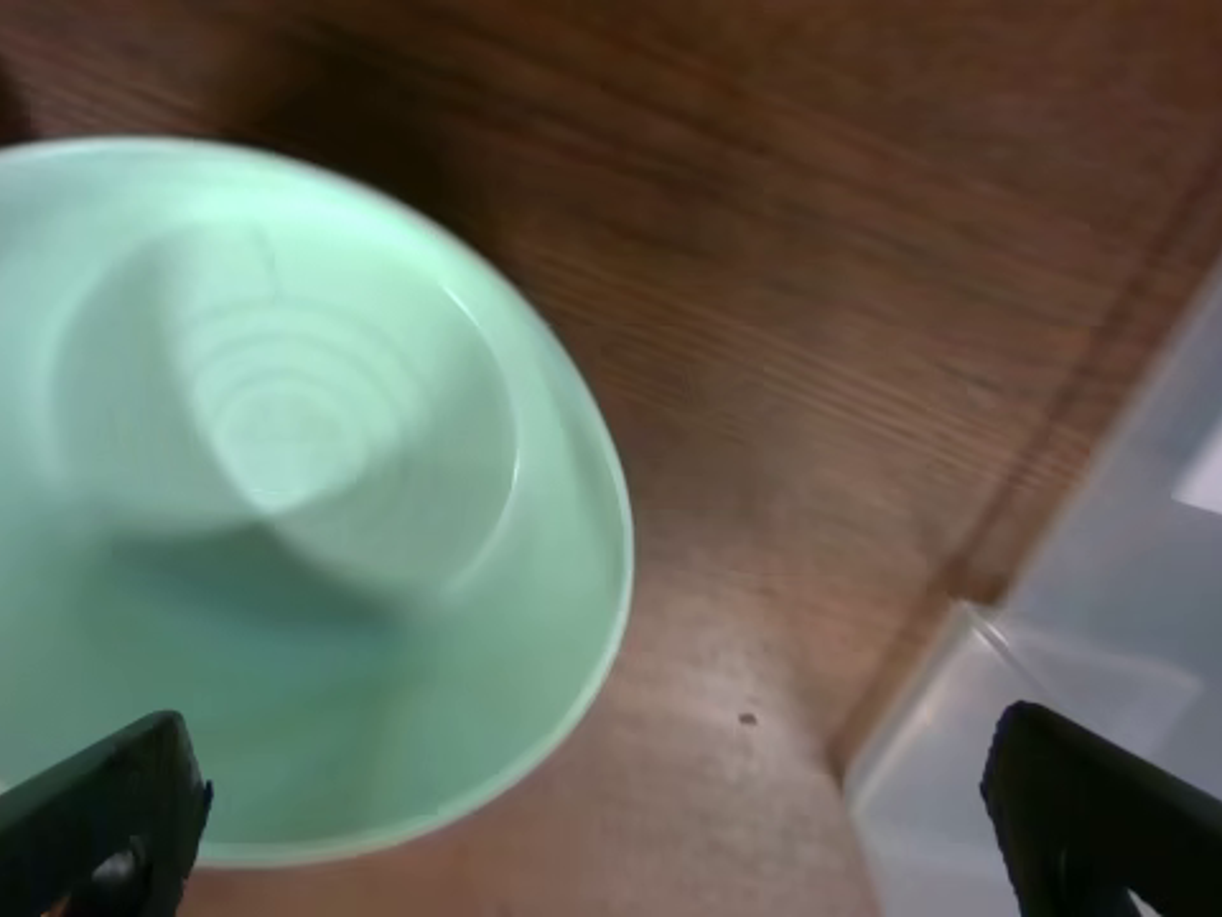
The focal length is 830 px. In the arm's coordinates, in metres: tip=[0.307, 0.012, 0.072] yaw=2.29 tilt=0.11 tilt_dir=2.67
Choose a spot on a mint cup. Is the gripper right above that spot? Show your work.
Mint cup: at (207, 480)
Spot straight below the gripper: (565, 514)
Offset right in the picture ≈ -0.070 m
Offset up in the picture ≈ -0.001 m
Picture right, in the arm's axes = (cos(yaw), sin(yaw)) = (cos(2.29), sin(2.29)) = (-0.659, 0.752)
Picture up, in the arm's axes = (-sin(yaw), cos(yaw)) = (-0.752, -0.659)
Move = offset right × picture right + offset up × picture up = -0.070 × (-0.659, 0.752) + (-0.001) × (-0.752, -0.659) = (0.047, -0.052) m
New position = tip + move = (0.307, 0.012) + (0.047, -0.052) = (0.354, -0.040) m
Length of the move = √(0.047² + (-0.052)²) = 0.070 m
Lined up (within 0.02 m)? 0.070 ≥ 0.02, so no
